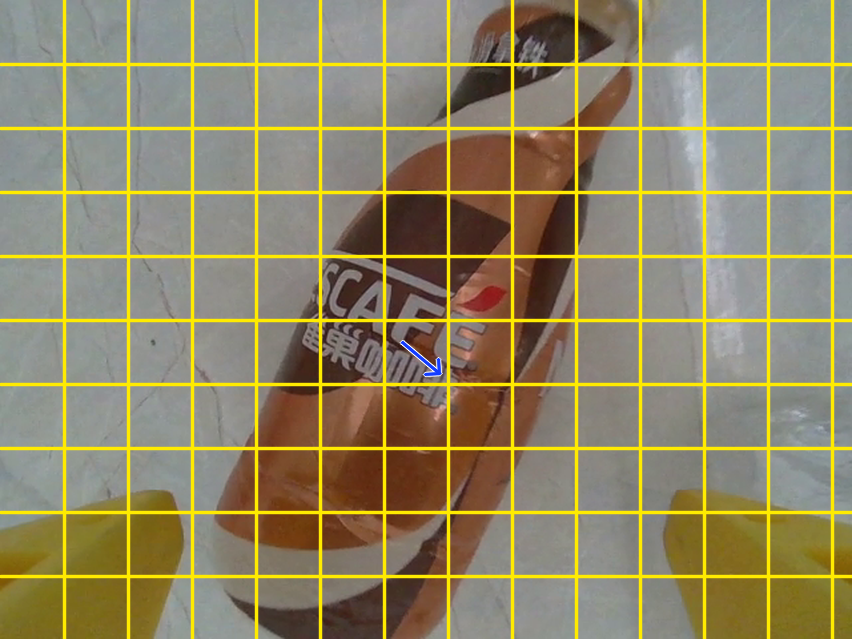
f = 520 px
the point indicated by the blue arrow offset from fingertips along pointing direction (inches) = 0.5
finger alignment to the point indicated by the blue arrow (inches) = right 0.1 / up 0.9
